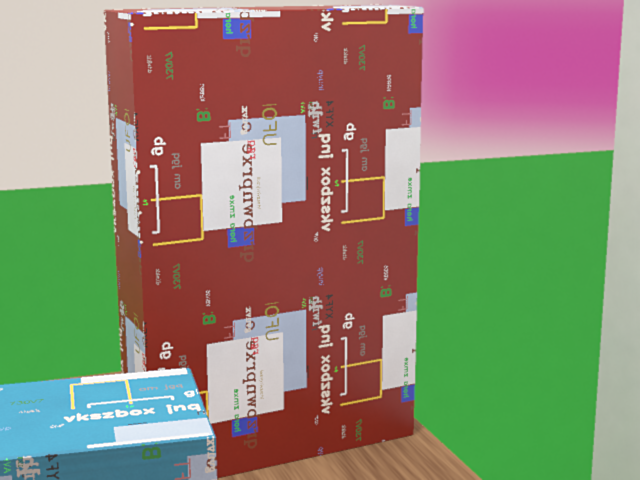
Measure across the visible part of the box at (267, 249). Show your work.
True span ≈ 28.3 cm
Edges: (263, 7), (271, 466)
Span in pixels = √((271 - 263)² + (466 - 7)²) = 459 px
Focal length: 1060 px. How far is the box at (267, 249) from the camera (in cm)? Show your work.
Depth = focal length · true span / span in pixels = 1060 · 28.3 / 459 = 65.4 cm
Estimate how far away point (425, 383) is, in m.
2.58
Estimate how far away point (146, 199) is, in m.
0.59
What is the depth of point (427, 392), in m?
2.53
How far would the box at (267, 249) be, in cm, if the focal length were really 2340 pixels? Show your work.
Depth = focal length · true span / span in pixels = 2340 · 28.3 / 459 = 144.3 cm
